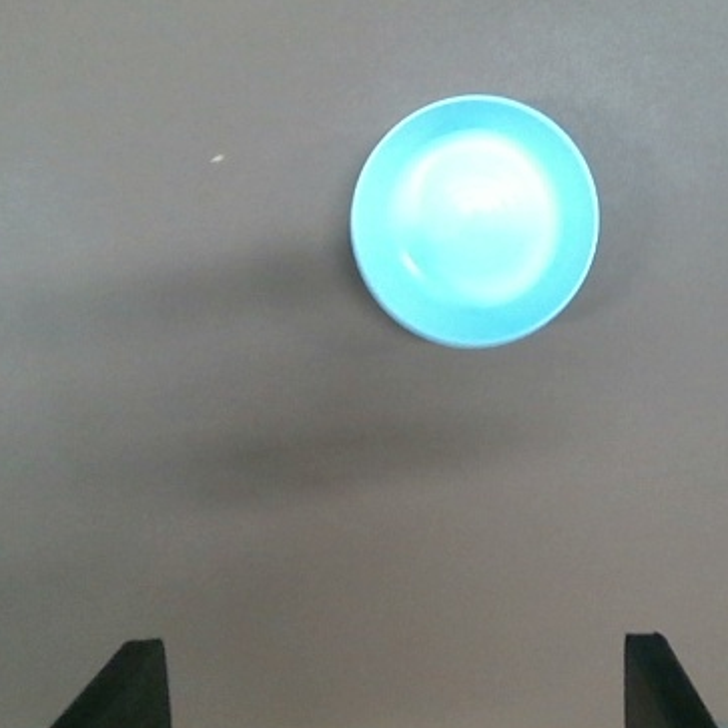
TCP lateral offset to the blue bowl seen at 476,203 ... 28mm to the right
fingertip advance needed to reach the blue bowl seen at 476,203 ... 271mm
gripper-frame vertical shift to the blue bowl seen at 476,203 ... 118mm up
